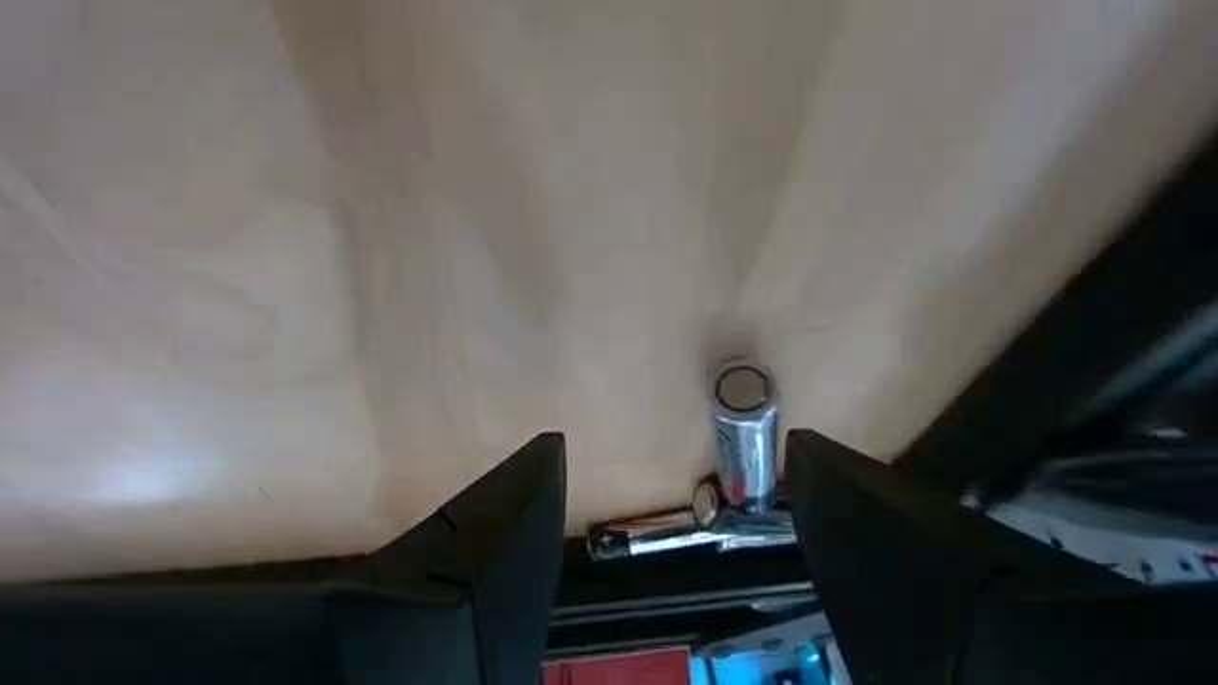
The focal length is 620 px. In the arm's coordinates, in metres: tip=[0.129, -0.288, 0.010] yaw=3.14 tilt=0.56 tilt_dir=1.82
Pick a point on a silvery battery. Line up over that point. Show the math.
Silvery battery: pixel (743, 436)
Going straight down, the gripper lands at: (658, 383)
Offset right in the picture ≈ 0.016 m
Offset up in the picture ≈ -0.009 m
Picture right, in the arm's axes = (cos(yaw), sin(yaw)) = (cos(3.14), sin(3.14)) = (-1.000, 0.002)
Picture up, in the arm's axes = (-sin(yaw), cos(yaw)) = (-0.002, -1.000)
Move = offset right * picture right + offset up * picture up = 0.016 * (-1.000, 0.002) + (-0.009) * (-0.002, -1.000) = (-0.016, 0.009) m
Target = tip + move = (0.129, -0.288) + (-0.016, 0.009) = (0.113, -0.279) m
Distance to move = sqrt((-0.016)^2 + 0.009^2) = 0.018 m
Lined up before the move (within 0.02 m)? 0.018 < 0.02, so yes
